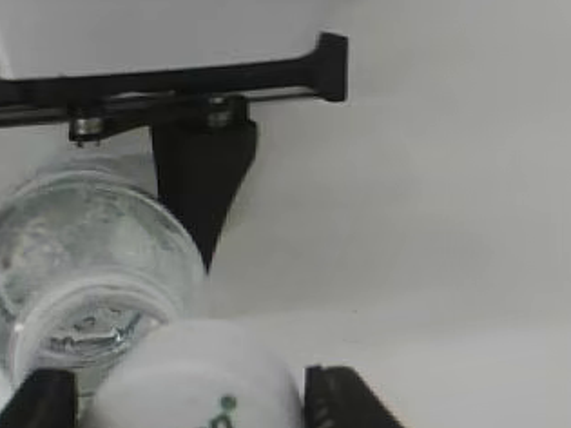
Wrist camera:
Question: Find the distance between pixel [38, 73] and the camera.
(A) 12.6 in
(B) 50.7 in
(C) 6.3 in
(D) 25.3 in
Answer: (C)

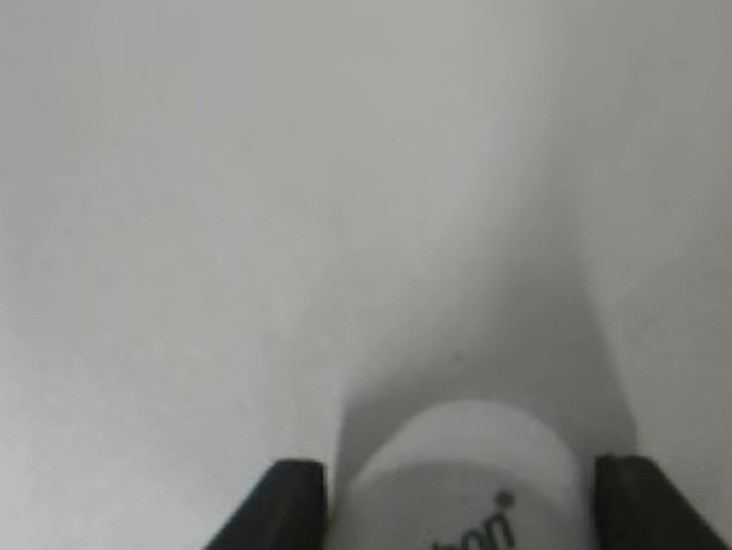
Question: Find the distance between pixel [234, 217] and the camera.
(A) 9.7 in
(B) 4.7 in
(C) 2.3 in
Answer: (B)

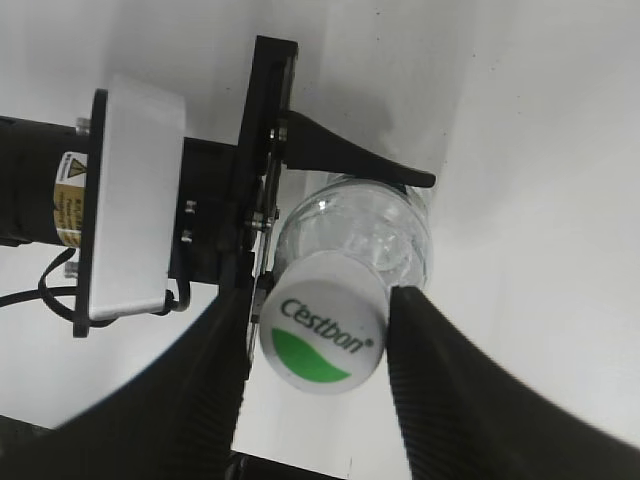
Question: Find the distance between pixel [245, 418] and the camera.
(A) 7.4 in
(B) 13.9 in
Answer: (B)

